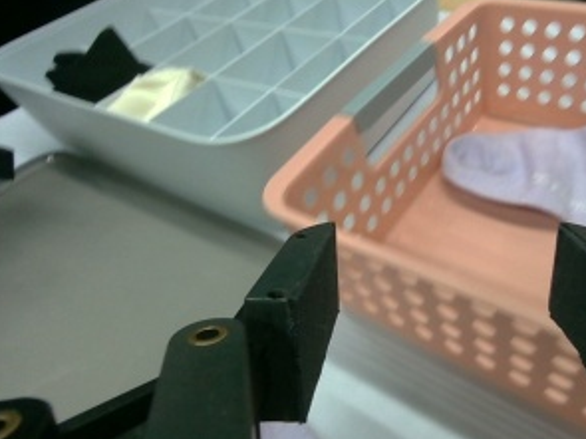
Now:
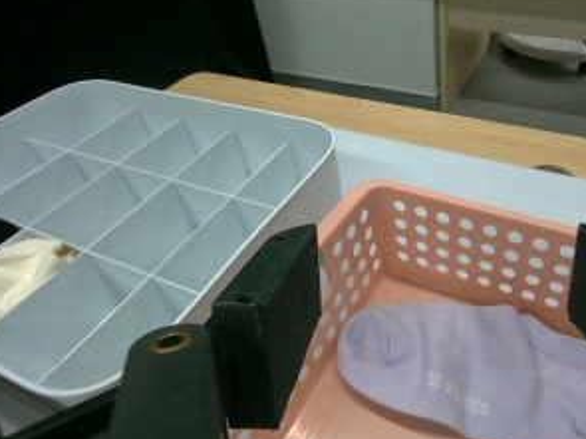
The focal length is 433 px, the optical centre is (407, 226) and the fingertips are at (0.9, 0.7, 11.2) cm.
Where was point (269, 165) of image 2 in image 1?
[371, 13]
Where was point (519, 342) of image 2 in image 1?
out of view
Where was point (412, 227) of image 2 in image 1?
[517, 49]
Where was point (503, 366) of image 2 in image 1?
out of view
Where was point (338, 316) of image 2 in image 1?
[443, 132]
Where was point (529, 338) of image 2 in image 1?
out of view
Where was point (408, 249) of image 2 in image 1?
[509, 79]
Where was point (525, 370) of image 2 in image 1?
out of view
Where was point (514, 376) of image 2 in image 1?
out of view
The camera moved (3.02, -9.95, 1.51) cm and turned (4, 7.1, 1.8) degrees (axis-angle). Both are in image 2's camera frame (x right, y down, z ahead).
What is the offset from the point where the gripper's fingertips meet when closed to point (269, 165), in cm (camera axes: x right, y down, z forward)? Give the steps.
Same point in image 1: (371, 13)
Lens distortion: small
With the camera's turn undone = (371, 13) rotated by (-4, -7.1, -1.8) degrees = (312, 48)
Parallax in y = 48 - 165 = -117 px
Pixels from centre = 48 - 226 = -178 px
Depth = (focal length * move down - pixels from centre * move ahead) / parallax = (433 * (-9.95) - (-178) * 1.51) / (-117) = (-4308.35 - (-268.78)) / (-117) = -4039.57 / (-117) = 34.5 cm
Right of the camera = (x - centre x) * depth / focal length = (269 - 407) * 34.5 / 433 = -11.0 cm
Down from the camera = (y - centre y) * depth / focal length = (165 - 226) * 34.5 / 433 = -4.9 cm
Offset = (right, down, depth) - fingertips = (-11.0, -4.9, 34.5) - (0.9, 0.7, 11.2) = (-11.9, -5.6, 23.3) cm
Would the fingertips close on that exact spot? no
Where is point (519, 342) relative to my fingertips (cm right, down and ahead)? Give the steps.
Same point in image 1: out of view, so can't triangulate
Estimated depth ~ 25.8 cm
Right of the camera = (x - centre x) * depth / focal length = (519 - 407) * 25.8 / 433 = 6.7 cm
Down from the camera = (y - centre y) * depth / focal length = (342 - 226) * 25.8 / 433 = 6.9 cm
Offset = (right, down, depth) - fingertips = (6.7, 6.9, 25.8) - (0.9, 0.7, 11.2) = (5.8, 6.2, 14.6) cm
Would the fingertips close on that exact spot? no
